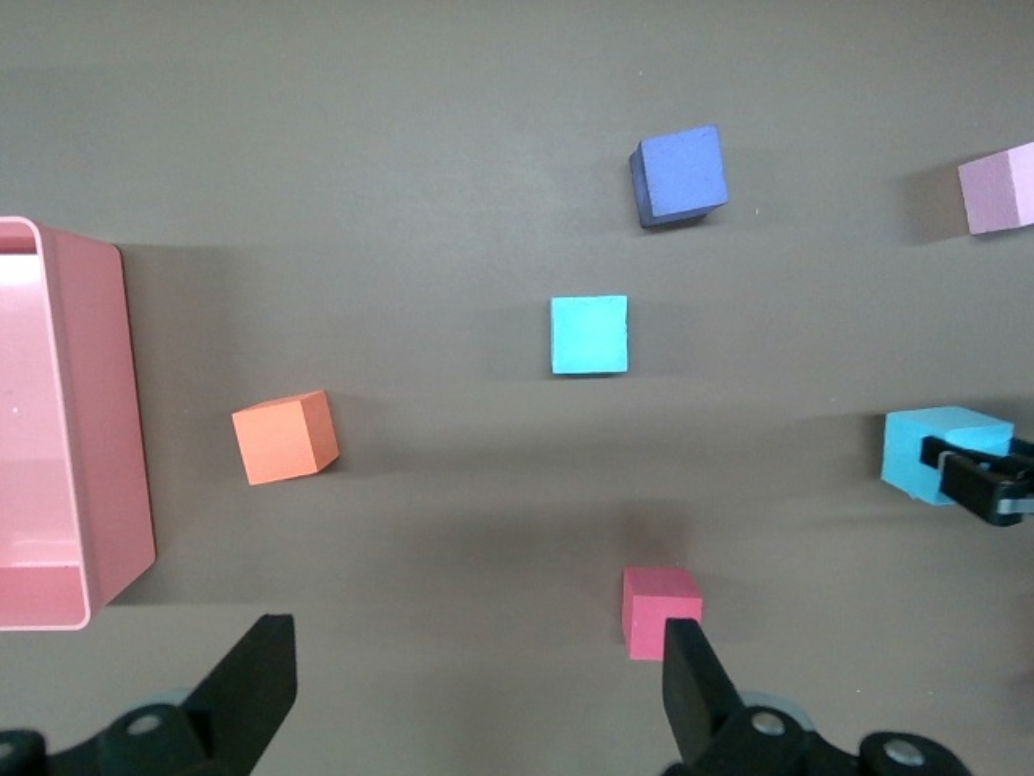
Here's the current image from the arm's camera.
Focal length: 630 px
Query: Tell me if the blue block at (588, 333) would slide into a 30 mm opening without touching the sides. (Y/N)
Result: N
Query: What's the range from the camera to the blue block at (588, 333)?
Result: Approximately 19.6 in.
